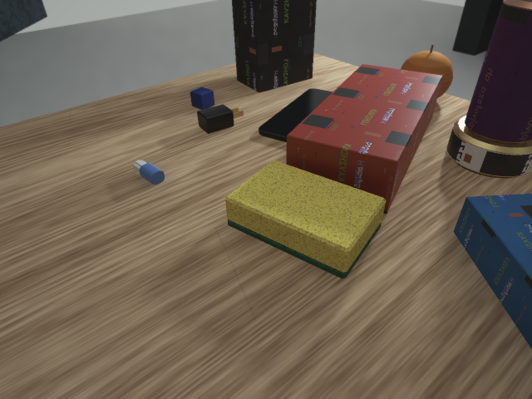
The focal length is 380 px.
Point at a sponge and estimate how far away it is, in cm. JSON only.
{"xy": [307, 216], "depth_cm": 29.5}
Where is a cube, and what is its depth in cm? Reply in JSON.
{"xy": [202, 98], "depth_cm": 51.8}
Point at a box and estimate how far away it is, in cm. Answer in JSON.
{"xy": [366, 130], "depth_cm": 35.3}
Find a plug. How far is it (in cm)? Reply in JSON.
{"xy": [149, 172], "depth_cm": 38.1}
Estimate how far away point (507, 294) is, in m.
0.257
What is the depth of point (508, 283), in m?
0.255
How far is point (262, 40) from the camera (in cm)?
53.2
